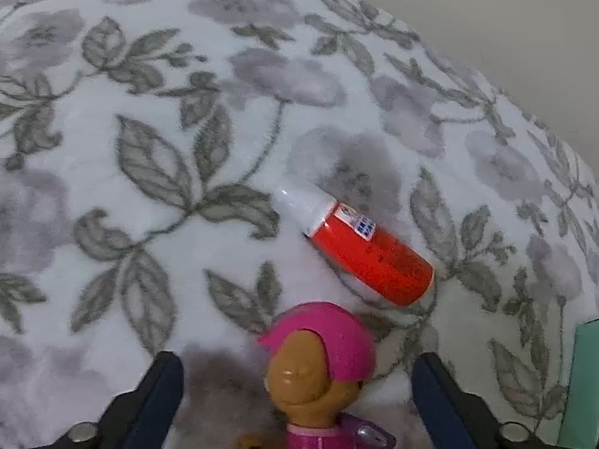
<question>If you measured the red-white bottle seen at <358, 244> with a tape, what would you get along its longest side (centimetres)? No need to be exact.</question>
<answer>8 centimetres.</answer>
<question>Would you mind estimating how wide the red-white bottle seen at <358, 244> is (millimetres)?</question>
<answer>23 millimetres.</answer>
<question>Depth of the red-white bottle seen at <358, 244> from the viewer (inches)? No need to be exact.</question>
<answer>6 inches.</answer>
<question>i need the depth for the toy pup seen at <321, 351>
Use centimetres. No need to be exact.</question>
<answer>11 centimetres.</answer>
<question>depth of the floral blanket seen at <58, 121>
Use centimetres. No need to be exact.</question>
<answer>14 centimetres.</answer>
